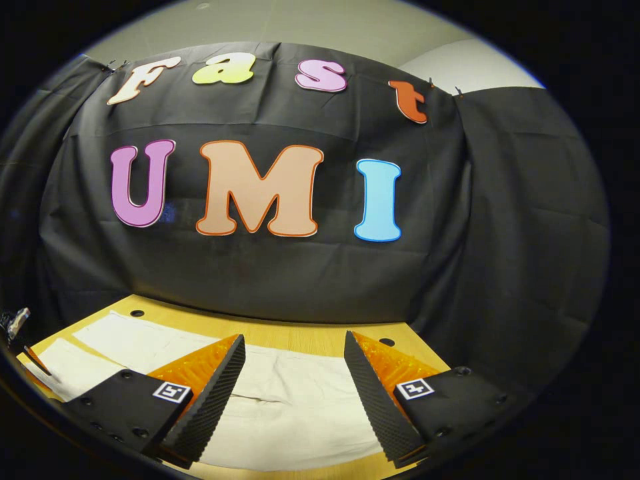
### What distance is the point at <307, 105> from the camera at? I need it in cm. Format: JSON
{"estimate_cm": 57.7}

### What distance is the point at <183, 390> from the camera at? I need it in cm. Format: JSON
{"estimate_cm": 5.5}

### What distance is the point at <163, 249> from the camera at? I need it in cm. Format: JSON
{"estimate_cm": 51.6}

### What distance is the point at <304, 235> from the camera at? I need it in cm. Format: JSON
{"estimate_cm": 60.3}

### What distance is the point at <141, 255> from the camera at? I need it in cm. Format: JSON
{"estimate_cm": 50.3}

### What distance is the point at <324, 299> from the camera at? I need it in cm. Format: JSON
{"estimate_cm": 63.3}

